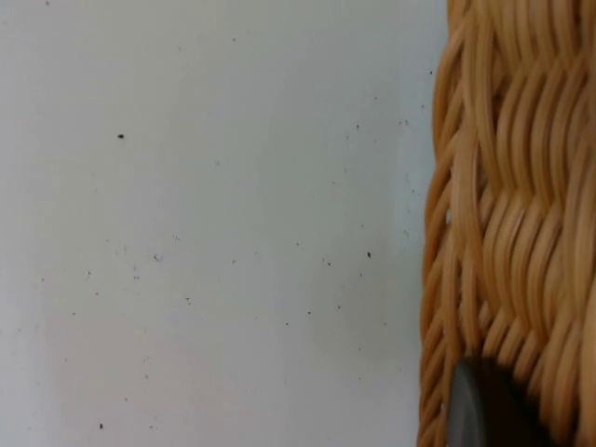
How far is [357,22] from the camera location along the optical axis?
219 millimetres

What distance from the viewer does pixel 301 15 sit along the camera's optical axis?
21.0cm

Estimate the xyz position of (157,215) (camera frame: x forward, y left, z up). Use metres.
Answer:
(0.201, 0.051, 0.006)

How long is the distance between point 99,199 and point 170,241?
0.095 ft

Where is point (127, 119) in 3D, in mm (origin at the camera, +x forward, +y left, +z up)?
(189, 57, 38)

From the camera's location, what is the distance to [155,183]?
0.199 meters

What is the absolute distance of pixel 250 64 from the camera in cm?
20.6

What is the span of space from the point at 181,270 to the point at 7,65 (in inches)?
3.38

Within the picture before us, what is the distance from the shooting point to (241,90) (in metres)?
0.206

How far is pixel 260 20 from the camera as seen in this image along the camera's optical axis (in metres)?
0.204

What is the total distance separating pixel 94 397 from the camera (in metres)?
0.203

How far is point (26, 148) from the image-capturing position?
17.5 cm

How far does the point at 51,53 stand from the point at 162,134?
0.041 metres

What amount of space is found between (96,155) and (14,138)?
24 millimetres

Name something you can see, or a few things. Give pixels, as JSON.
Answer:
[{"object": "wicker wall", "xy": [508, 187]}]
